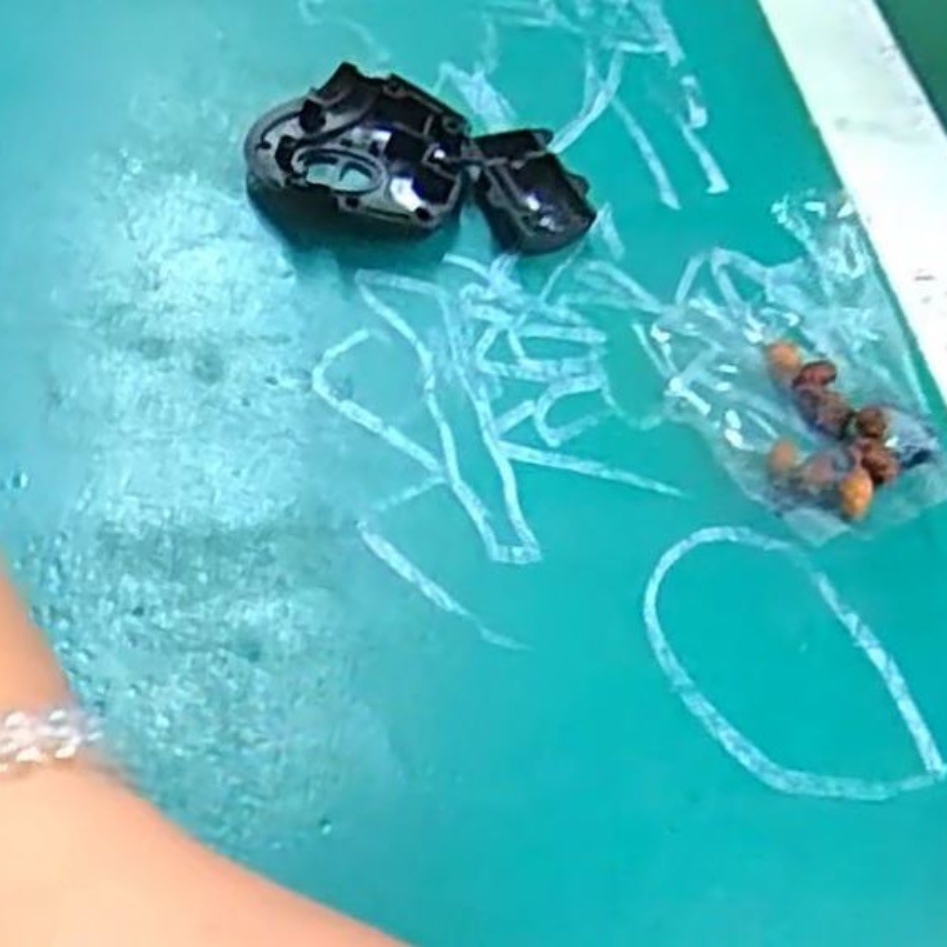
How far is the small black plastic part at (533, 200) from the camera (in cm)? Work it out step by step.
Edges: (533, 128), (533, 255)
Real size: about 3.6 cm
Size in the image = 255 - 128 = 127 px
Focal length: about 1210 px
Depth = focal length * real size / size in the image = 1210 * 3.6 / 127 = 34.3 cm
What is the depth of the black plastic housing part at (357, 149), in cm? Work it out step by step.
Edges: (252, 125), (469, 182)
Real size: about 6.3 cm
Size in the image = sqrt((469 - 252)^2 + (182 - 125)^2) = 224 px
Depth = focal length * real size / size in the image = 1210 * 6.3 / 224 = 34.0 cm
